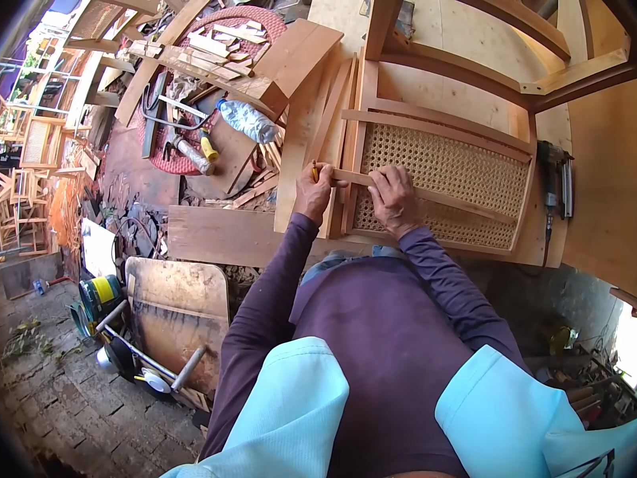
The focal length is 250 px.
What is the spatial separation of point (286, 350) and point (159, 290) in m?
1.479

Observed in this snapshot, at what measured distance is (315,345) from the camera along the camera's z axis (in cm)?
17.3

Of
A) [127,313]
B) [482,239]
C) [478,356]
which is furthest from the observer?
[127,313]

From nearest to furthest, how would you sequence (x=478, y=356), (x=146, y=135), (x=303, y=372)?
(x=303, y=372) → (x=478, y=356) → (x=146, y=135)

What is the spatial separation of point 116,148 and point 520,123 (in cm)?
236.1

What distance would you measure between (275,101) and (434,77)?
16.62 inches

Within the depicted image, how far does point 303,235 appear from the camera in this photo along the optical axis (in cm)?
42.9

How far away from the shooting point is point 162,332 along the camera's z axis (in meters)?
1.279

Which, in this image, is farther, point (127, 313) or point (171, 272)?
point (127, 313)

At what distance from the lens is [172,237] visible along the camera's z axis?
3.943 feet

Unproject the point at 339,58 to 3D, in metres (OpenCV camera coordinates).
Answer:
(0.047, -0.460, 0.498)

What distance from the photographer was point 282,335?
376mm

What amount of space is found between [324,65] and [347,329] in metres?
0.598

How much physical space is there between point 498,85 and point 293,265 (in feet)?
2.046

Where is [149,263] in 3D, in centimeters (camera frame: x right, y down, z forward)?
(-105.7, 15.3, 126.2)

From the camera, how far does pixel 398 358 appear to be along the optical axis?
0.792 feet

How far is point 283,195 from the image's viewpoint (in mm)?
581

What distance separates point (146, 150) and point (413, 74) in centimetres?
81.4

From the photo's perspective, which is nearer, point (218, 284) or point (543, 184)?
point (543, 184)

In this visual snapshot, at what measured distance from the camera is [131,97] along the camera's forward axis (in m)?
0.606

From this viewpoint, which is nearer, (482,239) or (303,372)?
(303,372)

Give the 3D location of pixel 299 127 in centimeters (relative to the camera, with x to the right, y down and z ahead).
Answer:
(-4.6, -26.6, 54.5)

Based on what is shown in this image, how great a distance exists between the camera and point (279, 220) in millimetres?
593
